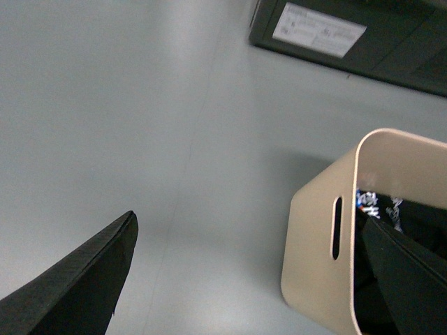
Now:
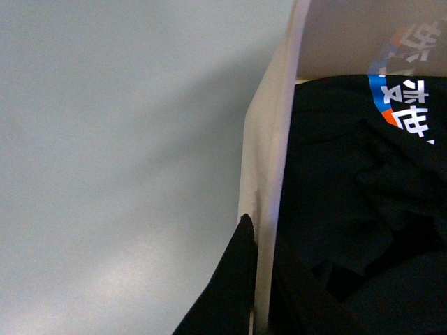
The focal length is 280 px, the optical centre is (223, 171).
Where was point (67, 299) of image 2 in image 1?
[164, 288]
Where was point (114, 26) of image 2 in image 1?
[218, 123]
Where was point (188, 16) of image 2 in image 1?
[260, 126]
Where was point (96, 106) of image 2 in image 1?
[202, 164]
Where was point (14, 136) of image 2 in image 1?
[147, 174]
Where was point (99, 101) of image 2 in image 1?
[204, 162]
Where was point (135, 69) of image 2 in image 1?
[228, 148]
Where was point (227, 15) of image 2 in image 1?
[280, 129]
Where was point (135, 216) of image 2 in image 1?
[219, 235]
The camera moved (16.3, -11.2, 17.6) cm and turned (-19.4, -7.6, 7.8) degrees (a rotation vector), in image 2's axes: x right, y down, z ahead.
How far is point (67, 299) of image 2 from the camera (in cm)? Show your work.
Same point in image 1: (164, 288)
Lens distortion: small
Without the rotation = (164, 288) rotated by (19.4, 7.6, -7.8) degrees = (214, 190)
Parallax in x = 214 - 67 = 147 px
Pixels from centre = 214 - 223 = -9 px
Depth = (focal length * move right - pixels from centre * move ahead) / parallax = (280 * 16.3 - (-9) * 17.6) / 147 = (4564 - (-158.4)) / 147 = 4722.4 / 147 = 32.1 cm
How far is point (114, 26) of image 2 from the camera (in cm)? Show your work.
Same point in image 1: (218, 123)
Lens distortion: small
Without the rotation = (218, 123) rotated by (19.4, 7.6, -7.8) degrees = (243, 13)
Parallax in x = 243 - 114 = 129 px
Pixels from centre = 243 - 223 = 20 px
Depth = (focal length * move right - pixels from centre * move ahead) / parallax = (280 * 16.3 - 20 * 17.6) / 129 = (4564 - 352) / 129 = 4212 / 129 = 32.7 cm
